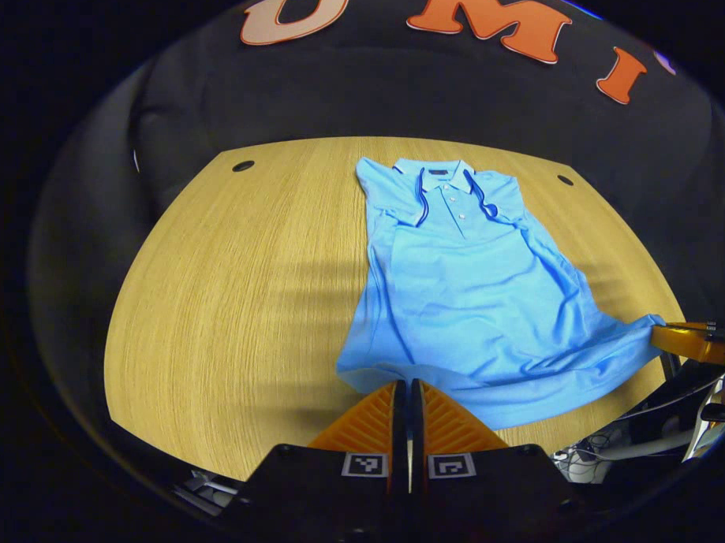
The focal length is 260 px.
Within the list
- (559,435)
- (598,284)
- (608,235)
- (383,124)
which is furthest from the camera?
(383,124)

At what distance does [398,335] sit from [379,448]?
180 mm

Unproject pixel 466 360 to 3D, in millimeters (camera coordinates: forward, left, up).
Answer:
(227, -104, -105)

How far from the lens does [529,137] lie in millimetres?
506

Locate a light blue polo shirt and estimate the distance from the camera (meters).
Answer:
(476, 297), 0.274 meters

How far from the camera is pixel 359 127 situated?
1.857 ft

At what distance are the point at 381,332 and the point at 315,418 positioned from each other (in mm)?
124

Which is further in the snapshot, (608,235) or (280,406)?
(608,235)

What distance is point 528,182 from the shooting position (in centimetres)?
46.1

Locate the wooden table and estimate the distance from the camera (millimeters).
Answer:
(234, 297), 290 millimeters

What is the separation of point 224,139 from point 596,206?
106.2 centimetres

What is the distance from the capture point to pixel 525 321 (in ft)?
0.813

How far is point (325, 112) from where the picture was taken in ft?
1.702

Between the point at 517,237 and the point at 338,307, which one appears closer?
the point at 338,307

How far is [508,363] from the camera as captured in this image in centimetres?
21.9

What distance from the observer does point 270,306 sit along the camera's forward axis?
11.11 inches

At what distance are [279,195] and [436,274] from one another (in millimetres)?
321

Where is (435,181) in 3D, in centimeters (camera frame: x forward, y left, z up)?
(43.6, -13.3, 19.6)

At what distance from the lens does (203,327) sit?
263mm
